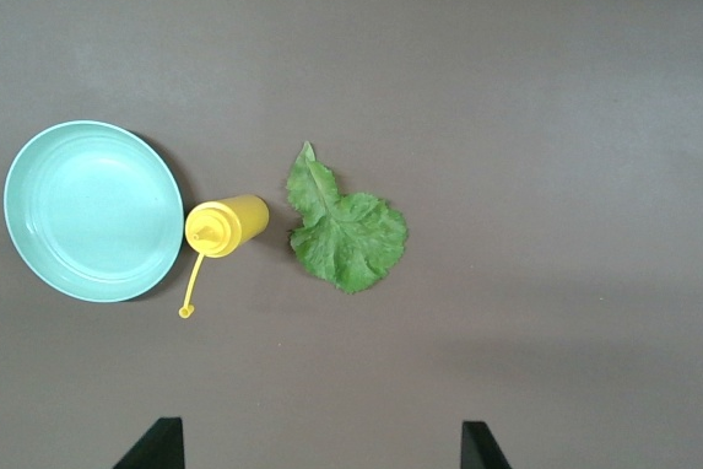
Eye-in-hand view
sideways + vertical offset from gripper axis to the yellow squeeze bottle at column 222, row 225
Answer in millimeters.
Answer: Left: 98mm, then up: 60mm
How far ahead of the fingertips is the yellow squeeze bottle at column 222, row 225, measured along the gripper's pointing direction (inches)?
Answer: Roughly 9.3in
